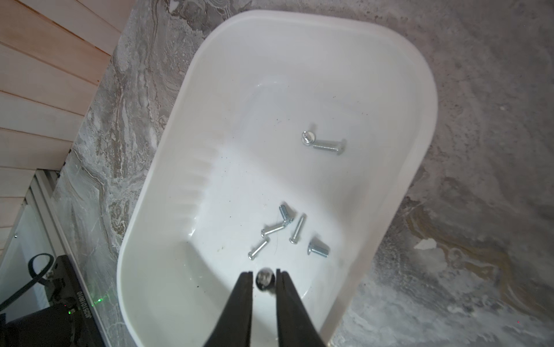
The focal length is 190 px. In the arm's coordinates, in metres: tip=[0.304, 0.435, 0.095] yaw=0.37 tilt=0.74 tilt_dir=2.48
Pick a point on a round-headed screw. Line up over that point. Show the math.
Round-headed screw: pixel (314, 248)
Where the gripper would land: (267, 281)
Gap right in the picture ≈ 0.008 m
Gap up in the picture ≈ 0.001 m
Picture right, in the arm's axes = (cos(yaw), sin(yaw)) = (cos(0.37), sin(0.37)) = (0.932, 0.362)
Picture up, in the arm's axes = (-sin(yaw), cos(yaw)) = (-0.362, 0.932)
Move = gap right * picture right + gap up * picture up = 0.008 * (0.932, 0.362) + 0.001 * (-0.362, 0.932) = (0.007, 0.004) m
Target = tip + move = (0.304, 0.435) + (0.007, 0.004) = (0.311, 0.439) m
Distance to move = sqrt(0.007^2 + 0.004^2) = 0.008 m
Lined up before the move (within 0.02 m)? 0.008 < 0.02, so yes
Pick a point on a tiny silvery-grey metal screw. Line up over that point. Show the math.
Tiny silvery-grey metal screw: pixel (252, 253)
Where the gripper would land: (267, 281)
Gap right in the picture ≈ -0.048 m
Gap up in the picture ≈ -0.008 m, after correcting for the viewing angle (in raw pixels, the point is above the landing spot)
Picture right, in the arm's axes = (cos(yaw), sin(yaw)) = (cos(0.37), sin(0.37)) = (0.932, 0.362)
Picture up, in the arm's axes = (-sin(yaw), cos(yaw)) = (-0.362, 0.932)
Move = gap right * picture right + gap up * picture up = -0.048 * (0.932, 0.362) + (-0.008) * (-0.362, 0.932) = (-0.042, -0.025) m
Target = tip + move = (0.304, 0.435) + (-0.042, -0.025) = (0.262, 0.410) m
Distance to move = sqrt((-0.042)^2 + (-0.025)^2) = 0.049 m
Lined up before the move (within 0.02 m)? 0.049 >= 0.02, so no
